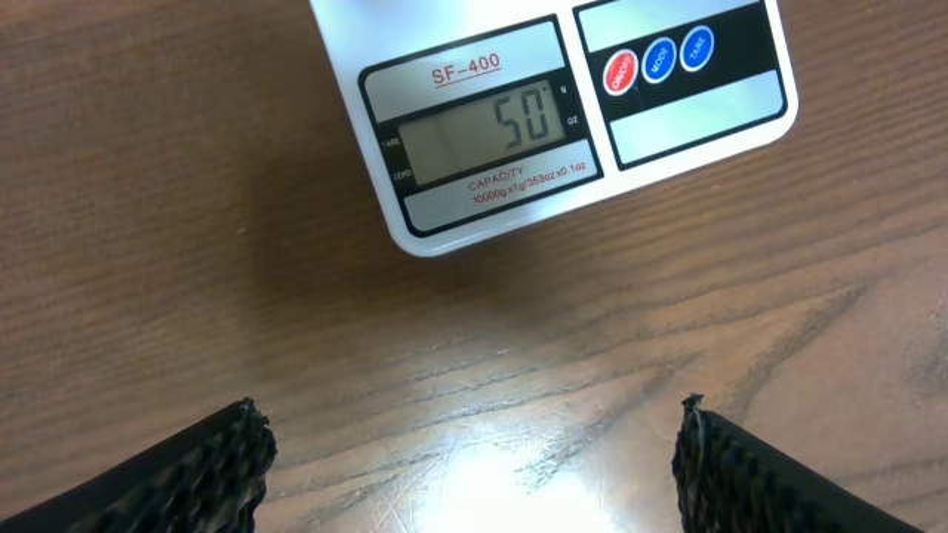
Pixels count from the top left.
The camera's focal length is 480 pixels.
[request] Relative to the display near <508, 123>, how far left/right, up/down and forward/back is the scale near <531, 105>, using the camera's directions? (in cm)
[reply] right: 0.7 cm, up: 0.6 cm, forward: 0.1 cm
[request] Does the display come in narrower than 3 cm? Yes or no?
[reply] yes
